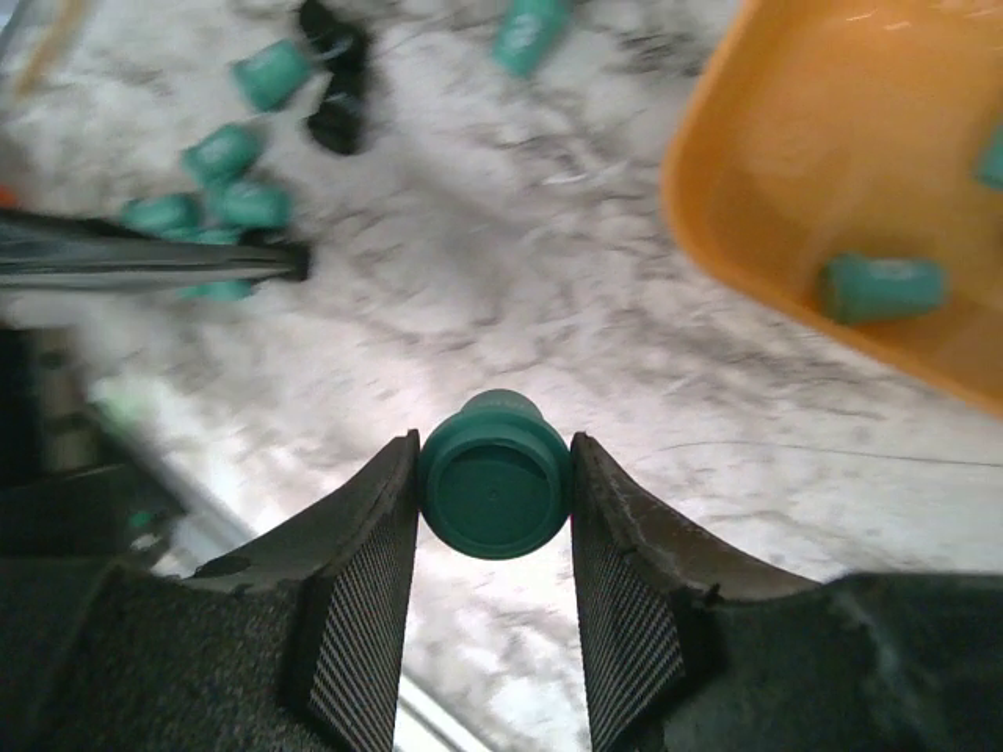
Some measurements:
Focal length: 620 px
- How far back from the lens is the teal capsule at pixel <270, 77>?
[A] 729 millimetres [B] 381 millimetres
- B
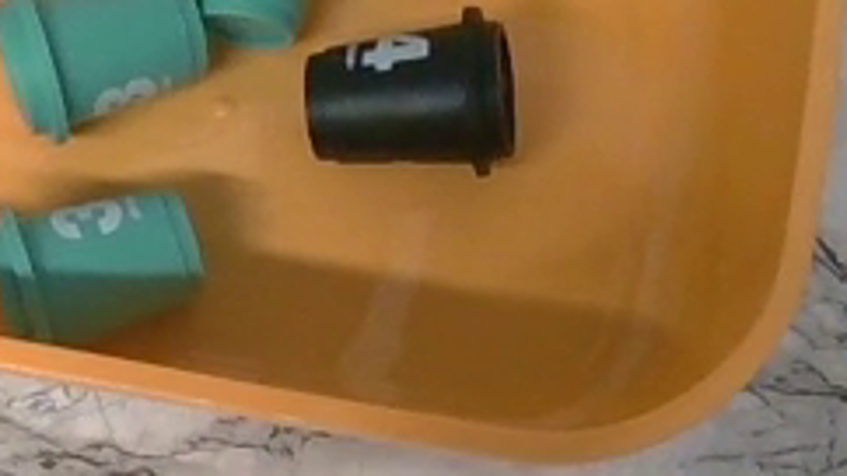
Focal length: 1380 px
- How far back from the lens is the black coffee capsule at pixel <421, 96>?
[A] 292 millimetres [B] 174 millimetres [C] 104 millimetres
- A
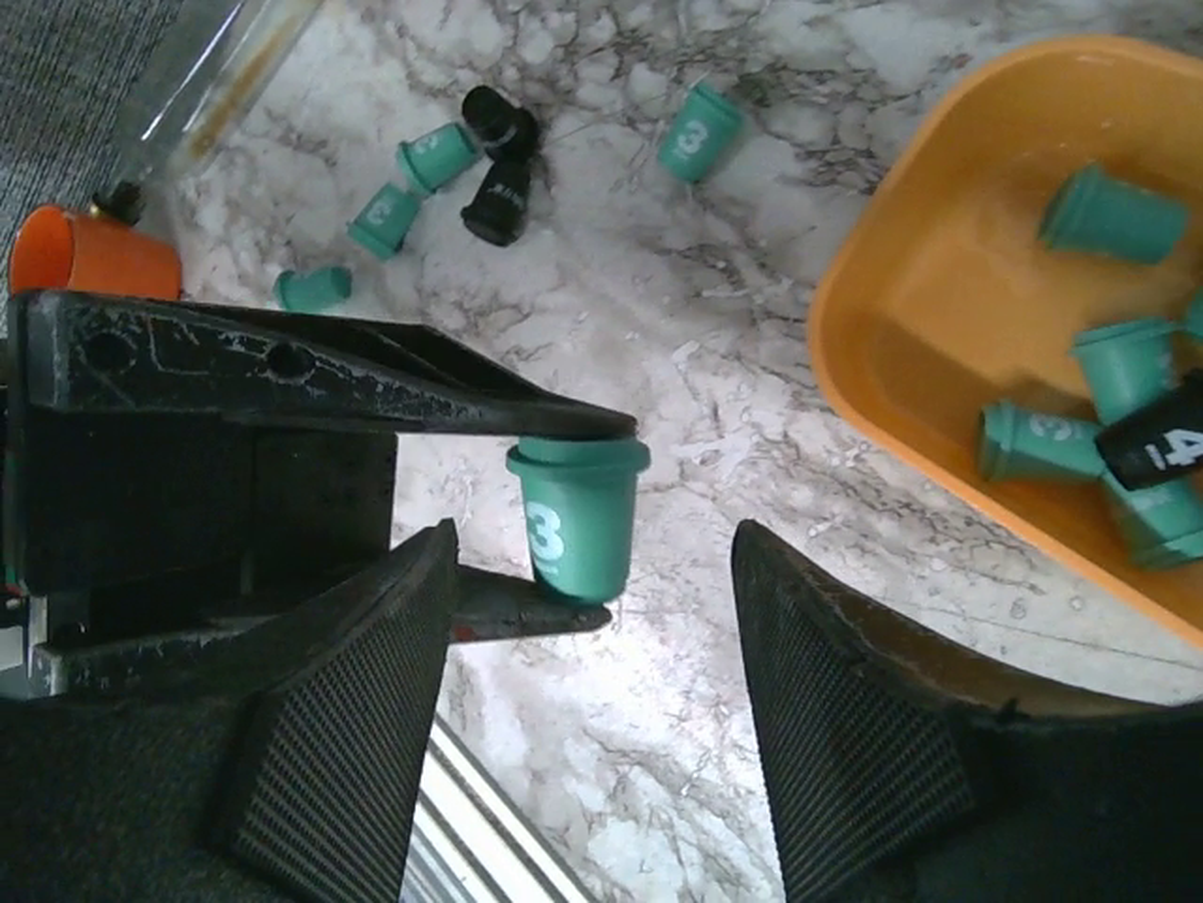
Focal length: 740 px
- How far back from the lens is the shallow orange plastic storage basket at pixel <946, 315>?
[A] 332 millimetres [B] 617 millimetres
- A
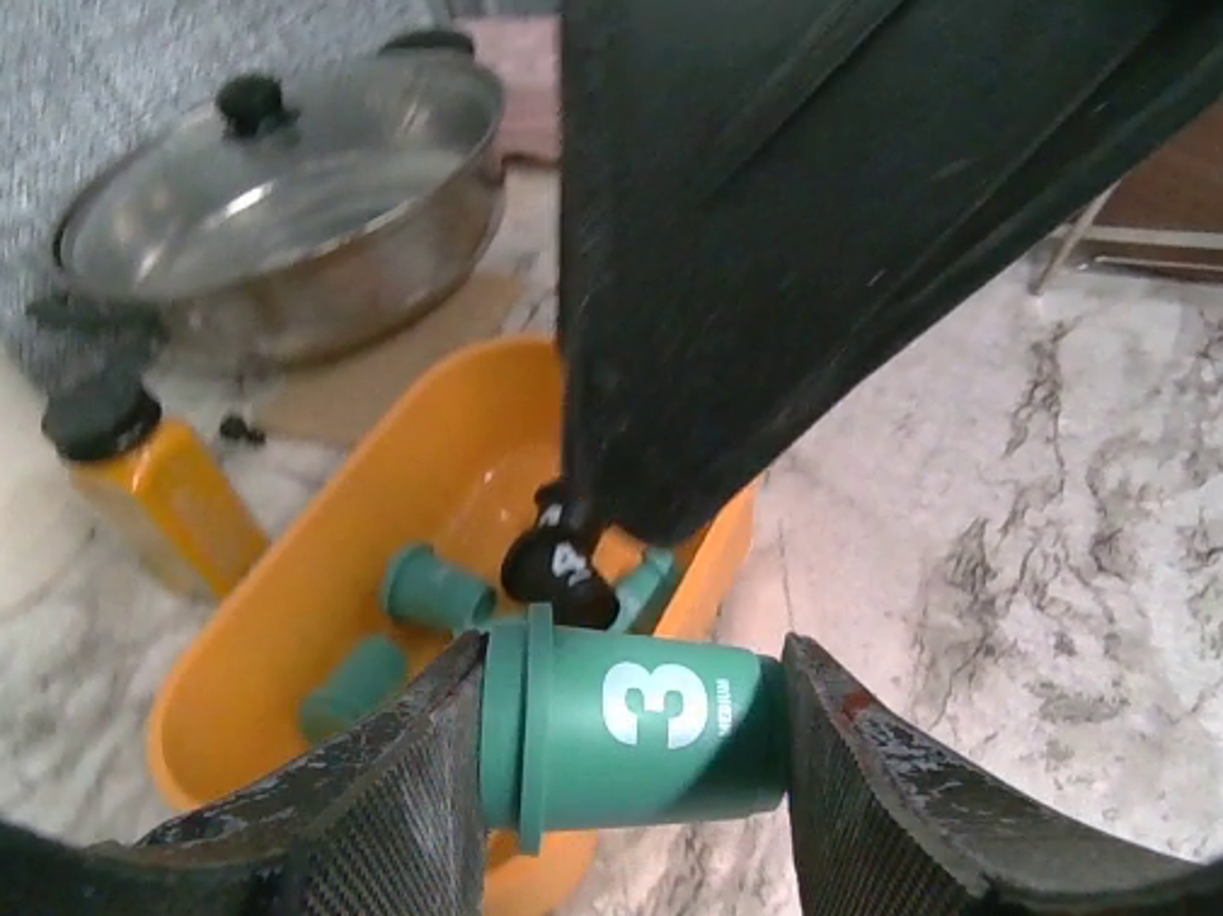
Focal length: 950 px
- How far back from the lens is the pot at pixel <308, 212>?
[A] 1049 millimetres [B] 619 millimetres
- B
